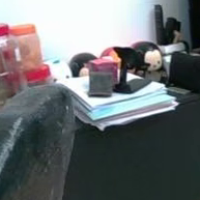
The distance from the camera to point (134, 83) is 1.05 m.
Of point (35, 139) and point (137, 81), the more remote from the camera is point (137, 81).
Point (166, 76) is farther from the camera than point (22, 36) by 0.20 m.
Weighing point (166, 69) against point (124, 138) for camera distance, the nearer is point (124, 138).
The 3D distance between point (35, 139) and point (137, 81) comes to 1.00 m.
